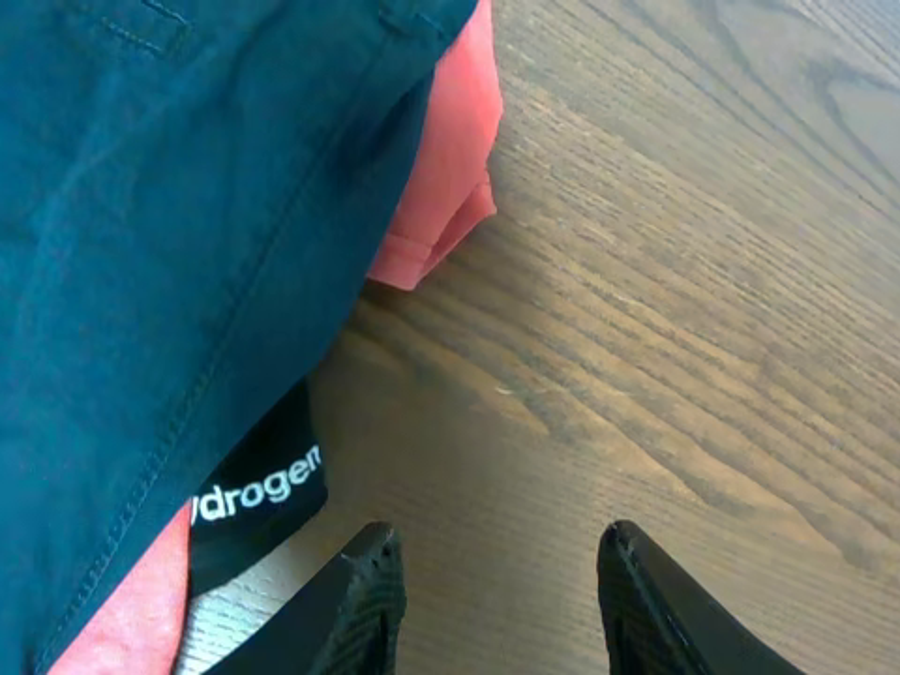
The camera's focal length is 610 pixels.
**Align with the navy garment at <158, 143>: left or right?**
Left

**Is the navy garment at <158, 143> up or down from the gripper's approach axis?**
Up

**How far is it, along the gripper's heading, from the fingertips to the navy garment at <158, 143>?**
10.5 centimetres

